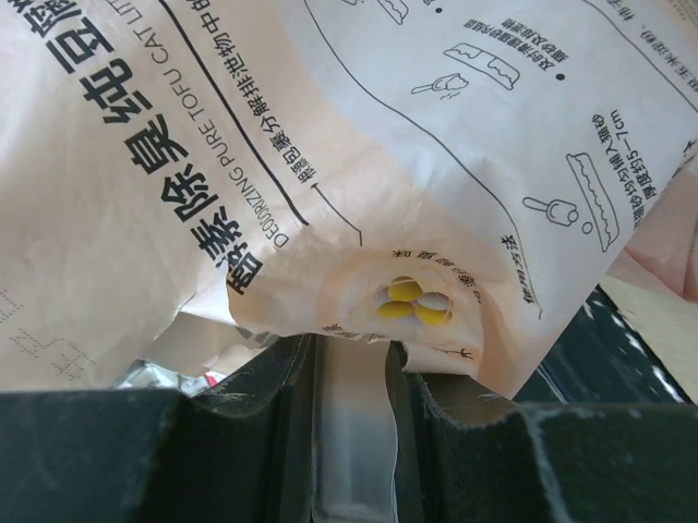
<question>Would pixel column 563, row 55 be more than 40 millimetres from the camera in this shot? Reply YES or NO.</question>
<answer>YES</answer>
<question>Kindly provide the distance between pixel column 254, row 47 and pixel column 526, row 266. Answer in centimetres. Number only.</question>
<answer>7.6</answer>
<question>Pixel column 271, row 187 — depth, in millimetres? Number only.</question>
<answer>88</answer>
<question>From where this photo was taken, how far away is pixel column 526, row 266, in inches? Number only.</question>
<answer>3.6</answer>
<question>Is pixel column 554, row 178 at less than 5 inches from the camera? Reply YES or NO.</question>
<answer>YES</answer>
